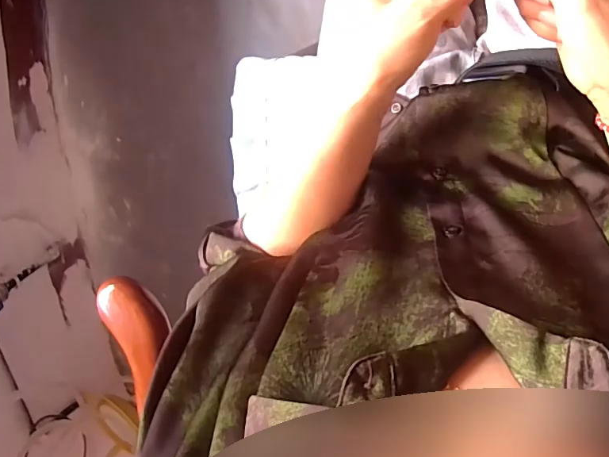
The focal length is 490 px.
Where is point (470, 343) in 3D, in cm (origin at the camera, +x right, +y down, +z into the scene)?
(7.6, 5.6, 21.8)

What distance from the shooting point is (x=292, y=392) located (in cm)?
24.4

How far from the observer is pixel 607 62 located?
21.5cm

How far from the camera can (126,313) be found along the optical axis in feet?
1.473

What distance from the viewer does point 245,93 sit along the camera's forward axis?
648 millimetres

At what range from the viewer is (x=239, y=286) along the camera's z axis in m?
0.339

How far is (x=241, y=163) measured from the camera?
680 millimetres

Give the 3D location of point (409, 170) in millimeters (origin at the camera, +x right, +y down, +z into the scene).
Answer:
(83, -46, 377)

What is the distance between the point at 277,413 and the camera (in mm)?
214

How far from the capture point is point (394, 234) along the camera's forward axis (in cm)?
31.7

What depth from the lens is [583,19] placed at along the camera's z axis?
0.210 m

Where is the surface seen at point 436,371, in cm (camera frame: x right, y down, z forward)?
(5.6, 6.5, 20.7)

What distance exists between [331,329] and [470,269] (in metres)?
0.086
